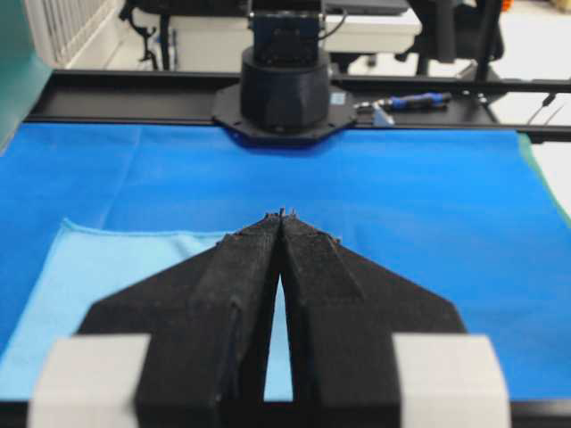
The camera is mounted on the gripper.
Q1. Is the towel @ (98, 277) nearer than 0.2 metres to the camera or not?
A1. no

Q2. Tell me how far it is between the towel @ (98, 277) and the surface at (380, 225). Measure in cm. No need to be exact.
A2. approximately 30 centimetres

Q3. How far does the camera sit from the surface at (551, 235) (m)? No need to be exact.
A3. approximately 0.61 metres

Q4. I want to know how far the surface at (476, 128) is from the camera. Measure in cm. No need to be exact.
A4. approximately 82 centimetres

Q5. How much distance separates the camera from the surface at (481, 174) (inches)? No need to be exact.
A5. approximately 28 inches

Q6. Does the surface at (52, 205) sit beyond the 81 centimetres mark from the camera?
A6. no

